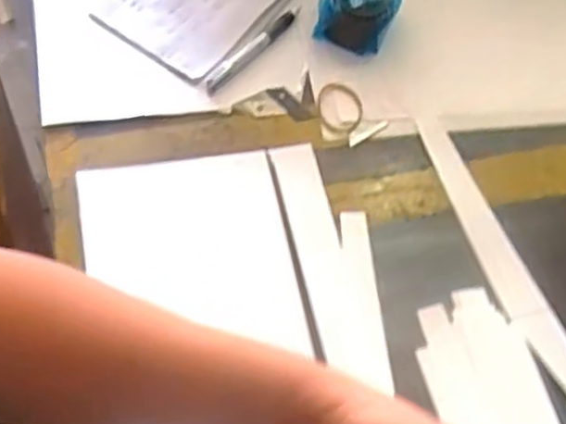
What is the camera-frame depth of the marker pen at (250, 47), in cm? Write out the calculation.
Edge pixels: (205, 90), (296, 12)
Real size parallel to the image plane ≈ 11.7 cm
Size in pixels = √((296 − 205)² + (90 − 12)²) = 120 px
Focal length ≈ 720 px
Depth = focal length × real size ÷ size in pixels = 720 × 11.7 ÷ 120 = 70.2 cm
